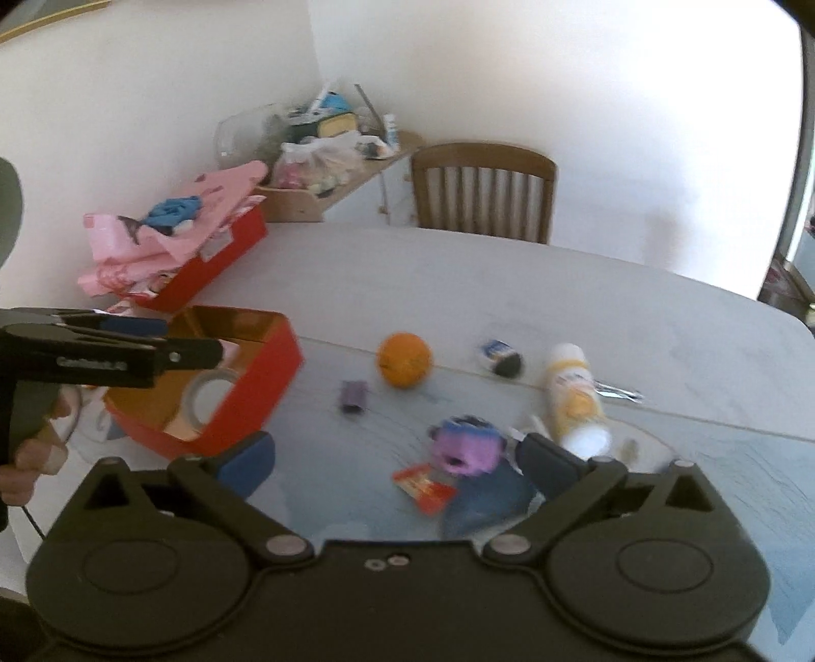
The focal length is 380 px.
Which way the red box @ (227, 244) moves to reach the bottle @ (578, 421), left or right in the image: right.
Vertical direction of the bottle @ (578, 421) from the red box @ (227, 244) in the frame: down
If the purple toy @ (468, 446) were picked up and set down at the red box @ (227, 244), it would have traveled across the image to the left.
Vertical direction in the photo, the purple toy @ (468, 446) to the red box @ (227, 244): up.
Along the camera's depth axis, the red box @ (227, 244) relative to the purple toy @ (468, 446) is farther.
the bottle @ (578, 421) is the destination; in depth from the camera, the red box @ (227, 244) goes closer
